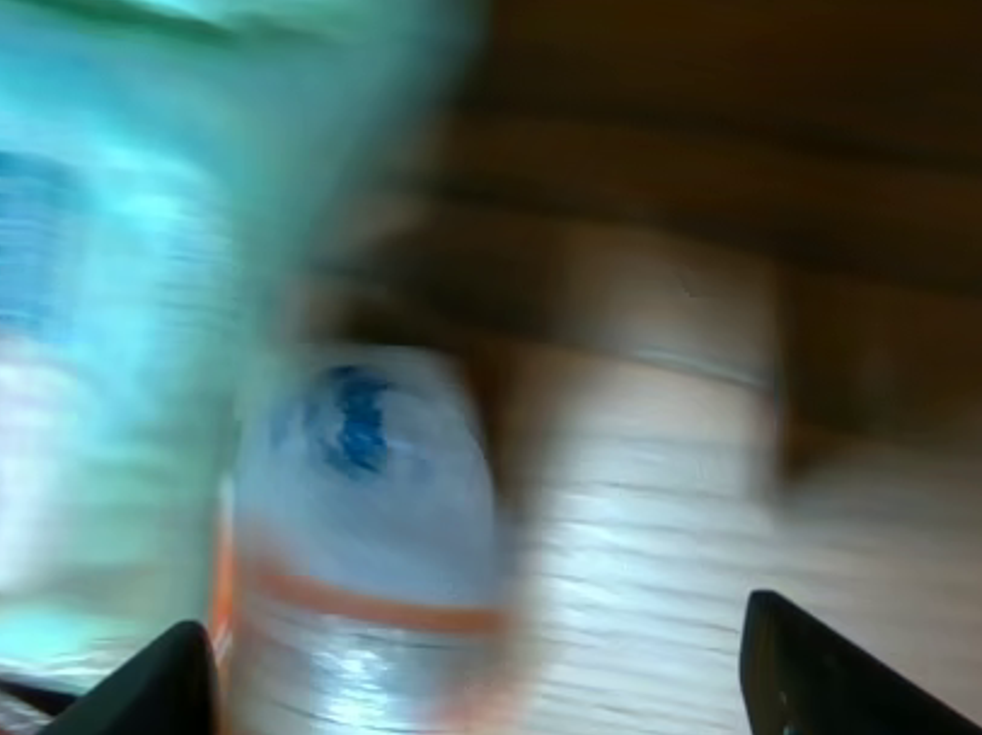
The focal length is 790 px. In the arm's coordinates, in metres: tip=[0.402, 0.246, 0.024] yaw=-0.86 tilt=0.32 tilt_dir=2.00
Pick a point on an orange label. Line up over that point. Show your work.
Orange label: pixel (378, 608)
Going straight down, the gripper lands at: (478, 629)
Offset right in the picture ≈ -0.011 m
Offset up in the picture ≈ 0.006 m
Picture right, in the arm's axes = (cos(yaw), sin(yaw)) = (cos(-0.86), sin(-0.86)) = (0.652, -0.758)
Picture up, in the arm's axes = (-sin(yaw), cos(yaw)) = (0.758, 0.652)
Move = offset right × picture right + offset up × picture up = -0.011 × (0.652, -0.758) + 0.006 × (0.758, 0.652) = (-0.003, 0.012) m
Target = tip + move = (0.402, 0.246) + (-0.003, 0.012) = (0.399, 0.258) m
Distance to move = √((-0.003)² + 0.012²) = 0.012 m
Lined up already (within 0.02 m)? 0.012 < 0.02, so yes
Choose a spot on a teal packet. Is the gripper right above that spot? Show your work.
Teal packet: pixel (8, 271)
Going straight down, the gripper lands at: (478, 629)
Offset right in the picture ≈ -0.068 m
Offset up in the picture ≈ 0.043 m
Picture right, in the arm's axes = (cos(yaw), sin(yaw)) = (cos(-0.86), sin(-0.86)) = (0.652, -0.758)
Picture up, in the arm's axes = (-sin(yaw), cos(yaw)) = (0.758, 0.652)
Move = offset right × picture right + offset up × picture up = -0.068 × (0.652, -0.758) + 0.043 × (0.758, 0.652) = (-0.012, 0.080) m
Target = tip + move = (0.402, 0.246) + (-0.012, 0.080) = (0.390, 0.326) m
Distance to move = √((-0.012)² + 0.080²) = 0.081 m
Lined up (within 0.02 m)? 0.081 ≥ 0.02, so no
